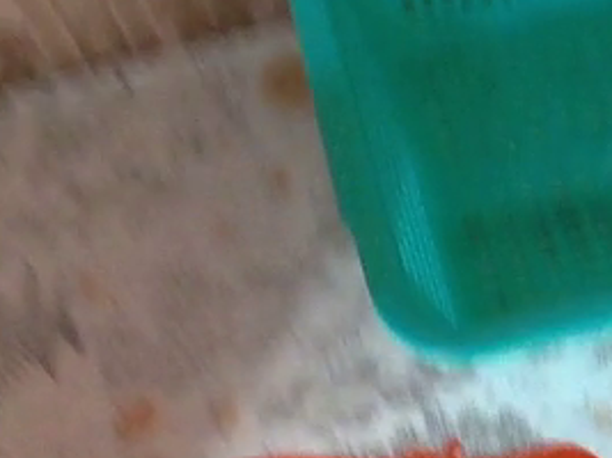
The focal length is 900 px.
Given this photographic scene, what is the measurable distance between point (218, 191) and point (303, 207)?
0.050 meters

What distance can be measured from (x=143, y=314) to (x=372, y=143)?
162 millimetres

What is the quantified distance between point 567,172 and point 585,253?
45 mm

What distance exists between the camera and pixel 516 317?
1.066ft

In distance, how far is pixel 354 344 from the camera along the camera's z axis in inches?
17.13

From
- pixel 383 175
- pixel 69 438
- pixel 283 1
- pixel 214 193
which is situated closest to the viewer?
pixel 383 175

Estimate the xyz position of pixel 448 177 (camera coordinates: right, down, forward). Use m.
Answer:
(0.072, -0.026, 0.463)

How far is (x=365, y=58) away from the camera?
45.7 cm

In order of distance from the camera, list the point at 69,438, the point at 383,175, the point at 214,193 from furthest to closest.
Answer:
the point at 214,193, the point at 69,438, the point at 383,175

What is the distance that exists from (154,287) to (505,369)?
7.29 inches

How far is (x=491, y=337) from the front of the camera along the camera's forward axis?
319 mm

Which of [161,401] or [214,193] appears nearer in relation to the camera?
[161,401]

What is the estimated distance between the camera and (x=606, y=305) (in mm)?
324

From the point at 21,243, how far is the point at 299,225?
160 millimetres

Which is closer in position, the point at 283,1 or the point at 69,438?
the point at 69,438

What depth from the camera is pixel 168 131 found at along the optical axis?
0.521 meters

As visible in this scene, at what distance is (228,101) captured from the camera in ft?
1.712

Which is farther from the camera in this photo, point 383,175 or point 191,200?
point 191,200

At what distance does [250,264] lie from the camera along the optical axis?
46.8 cm

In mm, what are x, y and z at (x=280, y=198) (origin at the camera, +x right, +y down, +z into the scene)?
(-14, -16, 484)

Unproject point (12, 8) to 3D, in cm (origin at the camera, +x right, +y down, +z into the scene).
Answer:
(-17.0, -12.7, 51.8)

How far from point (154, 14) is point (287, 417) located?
258 mm

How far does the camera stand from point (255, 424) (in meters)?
0.425
